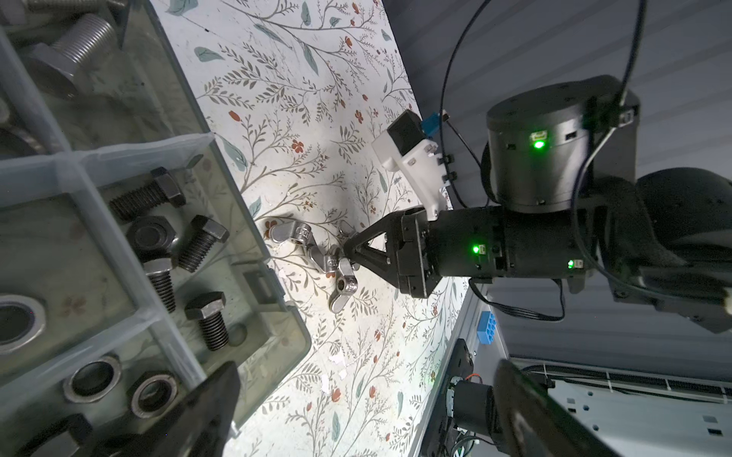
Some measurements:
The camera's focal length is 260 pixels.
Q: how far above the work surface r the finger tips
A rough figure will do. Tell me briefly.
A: The tips are 14 cm up.
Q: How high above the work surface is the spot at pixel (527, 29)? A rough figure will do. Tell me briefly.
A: Its height is 19 cm.
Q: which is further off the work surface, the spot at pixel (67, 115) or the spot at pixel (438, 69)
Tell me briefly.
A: The spot at pixel (438, 69) is higher.
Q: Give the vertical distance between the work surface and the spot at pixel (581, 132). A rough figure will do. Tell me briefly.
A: Its height is 22 cm.
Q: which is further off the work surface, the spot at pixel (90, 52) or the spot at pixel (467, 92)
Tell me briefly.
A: The spot at pixel (467, 92) is higher.
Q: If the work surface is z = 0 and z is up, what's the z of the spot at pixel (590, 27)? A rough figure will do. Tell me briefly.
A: Its height is 27 cm.
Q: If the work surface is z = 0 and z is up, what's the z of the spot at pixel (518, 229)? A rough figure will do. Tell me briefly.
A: Its height is 18 cm.
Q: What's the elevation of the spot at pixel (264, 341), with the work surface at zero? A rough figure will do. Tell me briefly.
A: It's 0 cm up.
